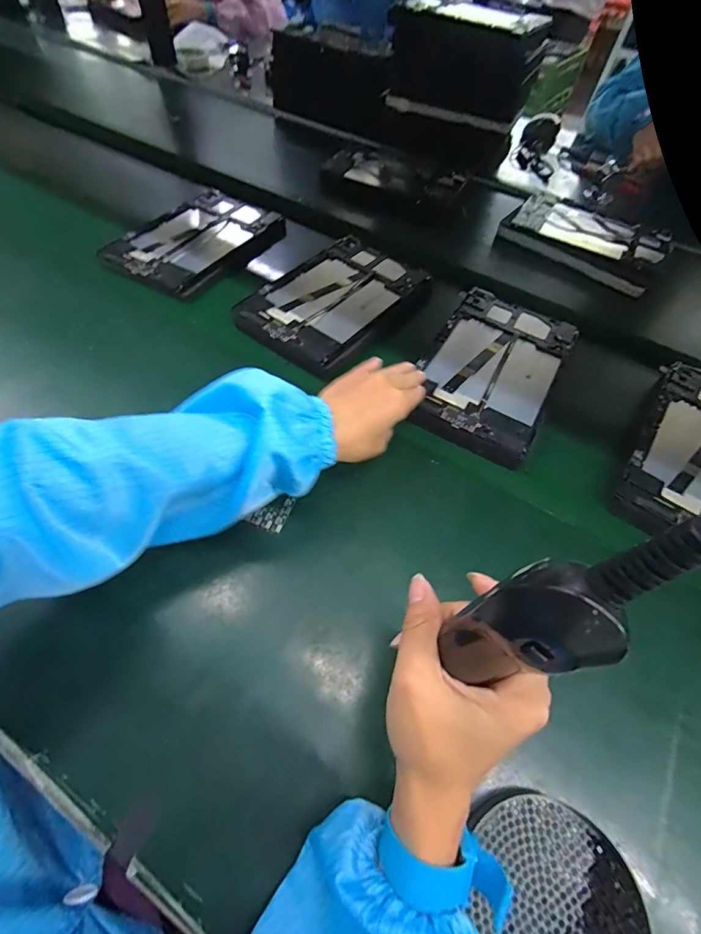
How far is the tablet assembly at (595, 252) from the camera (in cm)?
68.2
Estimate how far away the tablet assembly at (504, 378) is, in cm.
48.9
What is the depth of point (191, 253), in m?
0.609
